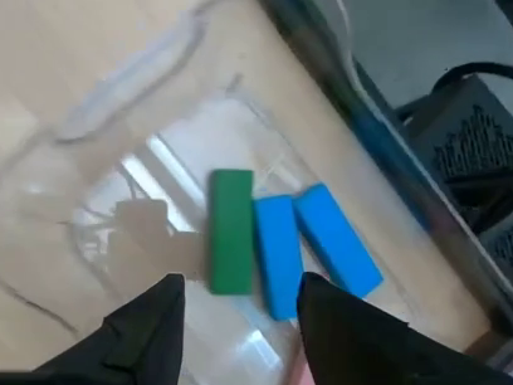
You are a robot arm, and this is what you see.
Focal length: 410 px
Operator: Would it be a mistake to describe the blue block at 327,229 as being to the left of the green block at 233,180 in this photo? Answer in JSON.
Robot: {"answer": "yes"}
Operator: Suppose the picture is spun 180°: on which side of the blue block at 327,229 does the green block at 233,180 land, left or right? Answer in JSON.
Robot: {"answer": "right"}
